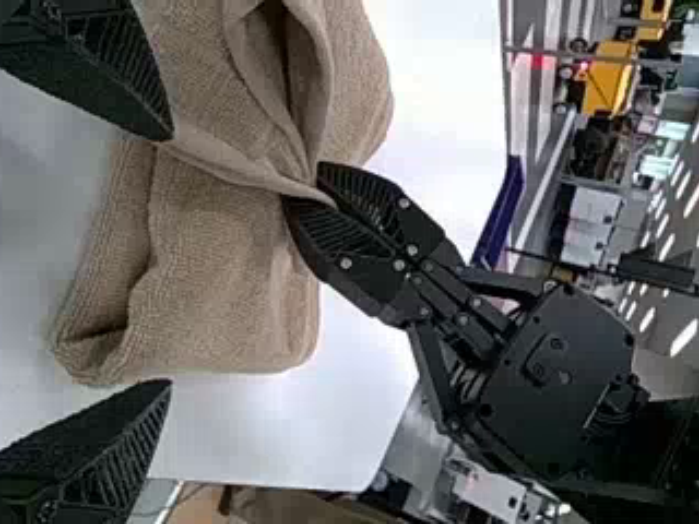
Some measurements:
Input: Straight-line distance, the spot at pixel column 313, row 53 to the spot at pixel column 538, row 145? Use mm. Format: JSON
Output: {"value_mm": 5602}
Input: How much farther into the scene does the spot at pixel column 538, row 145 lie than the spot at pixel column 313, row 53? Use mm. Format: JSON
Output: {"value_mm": 5030}
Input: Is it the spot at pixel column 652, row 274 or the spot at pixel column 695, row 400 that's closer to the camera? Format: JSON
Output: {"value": "spot at pixel column 695, row 400"}
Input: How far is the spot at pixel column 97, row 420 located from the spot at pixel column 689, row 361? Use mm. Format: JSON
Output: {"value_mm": 7433}
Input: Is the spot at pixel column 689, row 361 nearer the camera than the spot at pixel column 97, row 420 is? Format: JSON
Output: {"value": false}
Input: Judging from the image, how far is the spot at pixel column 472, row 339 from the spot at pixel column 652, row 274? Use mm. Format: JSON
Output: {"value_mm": 5358}
